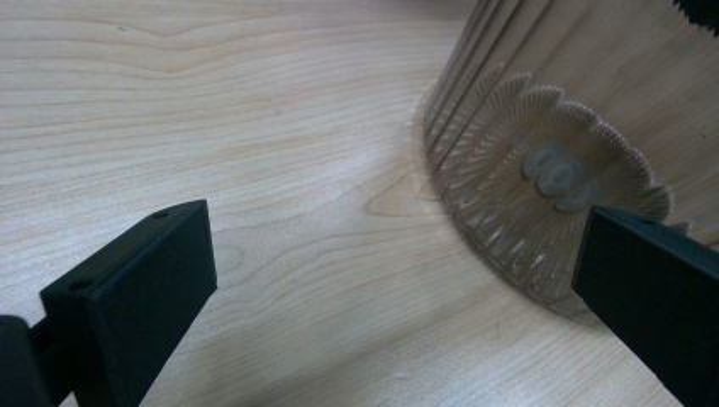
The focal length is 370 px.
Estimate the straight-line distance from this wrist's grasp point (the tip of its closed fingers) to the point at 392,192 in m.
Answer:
0.055

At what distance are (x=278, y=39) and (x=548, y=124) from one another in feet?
0.475

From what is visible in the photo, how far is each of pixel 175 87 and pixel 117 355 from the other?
135 mm

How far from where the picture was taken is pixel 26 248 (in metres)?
0.113

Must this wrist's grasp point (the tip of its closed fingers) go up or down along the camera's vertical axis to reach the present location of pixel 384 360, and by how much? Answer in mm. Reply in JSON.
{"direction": "down", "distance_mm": 47}

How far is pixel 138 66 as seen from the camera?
161mm

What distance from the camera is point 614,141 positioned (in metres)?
0.112

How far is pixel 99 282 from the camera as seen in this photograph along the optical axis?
5.5cm

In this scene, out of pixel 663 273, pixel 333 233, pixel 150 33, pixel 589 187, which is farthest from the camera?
pixel 150 33

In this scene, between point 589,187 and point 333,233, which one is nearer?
point 589,187

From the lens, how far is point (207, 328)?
0.116 m

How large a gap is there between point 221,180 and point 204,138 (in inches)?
0.87

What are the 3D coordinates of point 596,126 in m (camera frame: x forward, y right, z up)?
(0.115, 0.074, 0.024)

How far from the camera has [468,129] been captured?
153mm

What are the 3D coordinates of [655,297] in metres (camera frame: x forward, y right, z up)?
(0.068, 0.055, -0.018)

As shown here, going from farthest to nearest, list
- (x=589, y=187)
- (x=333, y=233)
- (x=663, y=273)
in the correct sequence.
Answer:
(x=333, y=233) → (x=589, y=187) → (x=663, y=273)

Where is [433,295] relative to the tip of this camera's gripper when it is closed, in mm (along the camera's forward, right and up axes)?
(33, 20, -29)

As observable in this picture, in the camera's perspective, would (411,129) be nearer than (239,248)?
No

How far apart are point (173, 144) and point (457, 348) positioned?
13.5cm

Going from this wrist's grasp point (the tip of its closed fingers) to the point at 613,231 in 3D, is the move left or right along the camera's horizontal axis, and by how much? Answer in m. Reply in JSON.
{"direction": "right", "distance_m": 0.045}

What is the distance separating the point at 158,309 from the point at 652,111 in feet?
0.439

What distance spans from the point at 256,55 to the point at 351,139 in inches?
2.66

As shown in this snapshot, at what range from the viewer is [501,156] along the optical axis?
142 mm

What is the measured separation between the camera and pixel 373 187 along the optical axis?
0.165 meters

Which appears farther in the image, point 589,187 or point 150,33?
point 150,33

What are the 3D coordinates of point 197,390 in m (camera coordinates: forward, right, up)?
(0.107, -0.047, -0.055)

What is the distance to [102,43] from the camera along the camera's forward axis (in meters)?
0.162
